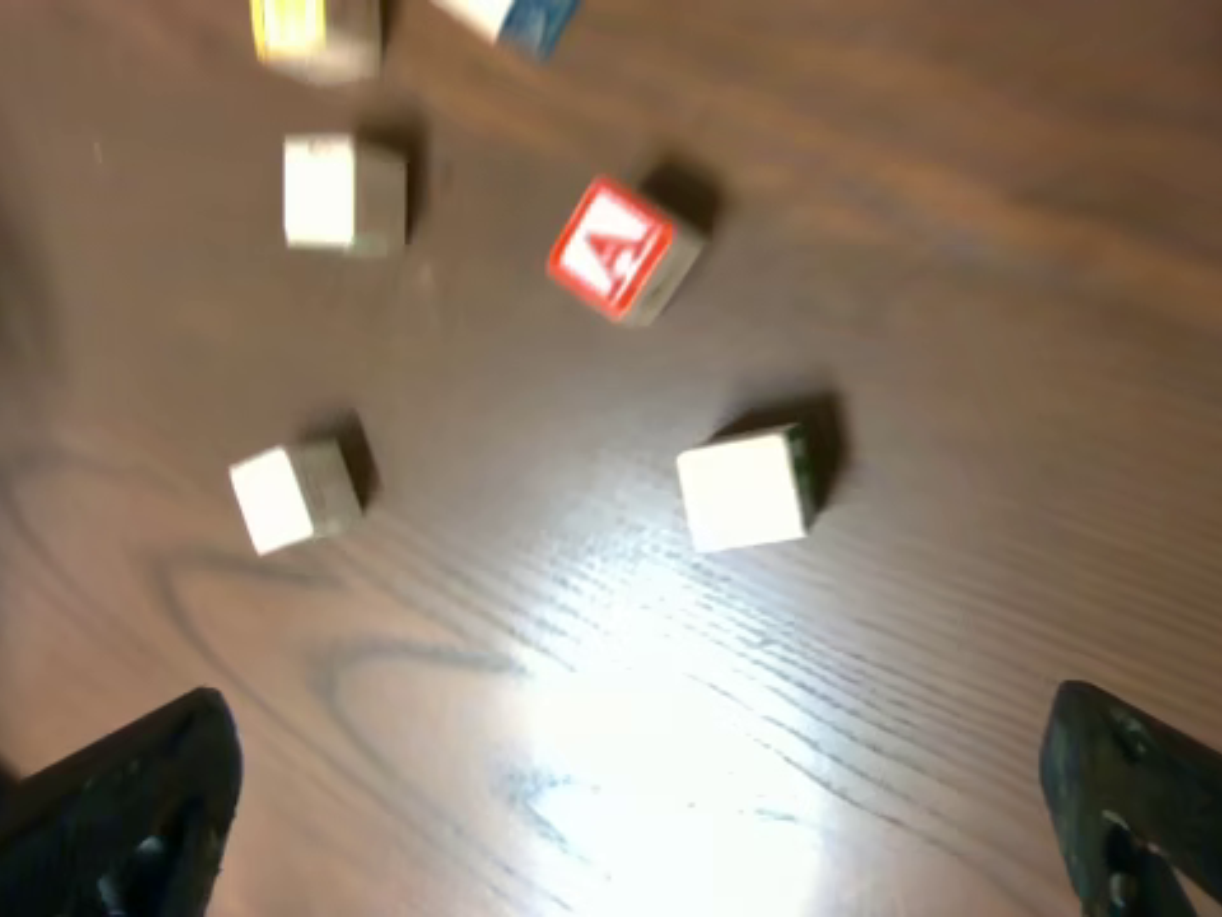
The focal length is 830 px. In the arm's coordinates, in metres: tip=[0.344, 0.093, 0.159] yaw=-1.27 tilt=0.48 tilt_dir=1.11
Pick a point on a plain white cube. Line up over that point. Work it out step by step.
Plain white cube: at (742, 475)
Where the gripper would land: (818, 522)
Error right in the image ~ -0.019 m
Error up in the image ~ 0.015 m
Image right, in the arm's axes = (cos(yaw), sin(yaw)) = (cos(-1.27), sin(-1.27)) = (0.296, -0.955)
Image up, in the arm's axes = (-sin(yaw), cos(yaw)) = (0.955, 0.296)
Move = error right * image right + error up * image up = -0.019 * (0.296, -0.955) + 0.015 * (0.955, 0.296) = (0.009, 0.023) m
Goal = tip + move = (0.344, 0.093) + (0.009, 0.023) = (0.353, 0.116) m
Length of the move = sqrt(0.009**2 + 0.023**2) = 0.025 m
Lined up already (within 0.02 m)? 0.025 >= 0.02, so no
